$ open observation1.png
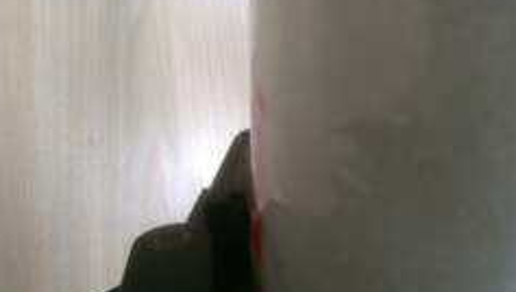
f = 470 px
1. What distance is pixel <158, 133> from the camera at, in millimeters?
Approx. 224 mm
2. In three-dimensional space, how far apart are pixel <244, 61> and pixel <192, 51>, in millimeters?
Approx. 57 mm
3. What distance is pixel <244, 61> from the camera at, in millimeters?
Approx. 313 mm
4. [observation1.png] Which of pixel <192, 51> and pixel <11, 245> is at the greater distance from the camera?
Pixel <192, 51>
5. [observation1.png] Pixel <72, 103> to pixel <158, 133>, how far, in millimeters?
Approx. 45 mm
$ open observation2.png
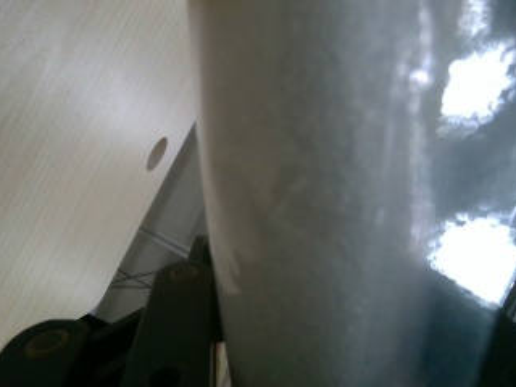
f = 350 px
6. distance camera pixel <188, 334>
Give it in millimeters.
Approx. 63 mm
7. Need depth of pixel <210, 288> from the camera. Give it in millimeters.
Approx. 77 mm
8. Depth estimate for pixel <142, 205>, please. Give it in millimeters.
Approx. 526 mm
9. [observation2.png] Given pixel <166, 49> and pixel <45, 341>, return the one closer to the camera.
Pixel <45, 341>
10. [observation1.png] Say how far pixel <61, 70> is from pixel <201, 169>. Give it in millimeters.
Approx. 85 mm
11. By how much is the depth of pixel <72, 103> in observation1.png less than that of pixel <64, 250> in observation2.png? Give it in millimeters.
168 mm
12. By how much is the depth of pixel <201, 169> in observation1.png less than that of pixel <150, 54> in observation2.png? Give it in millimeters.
75 mm
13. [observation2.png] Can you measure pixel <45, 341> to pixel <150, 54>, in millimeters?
Approx. 309 mm
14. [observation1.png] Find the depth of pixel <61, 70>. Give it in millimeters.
Approx. 185 mm
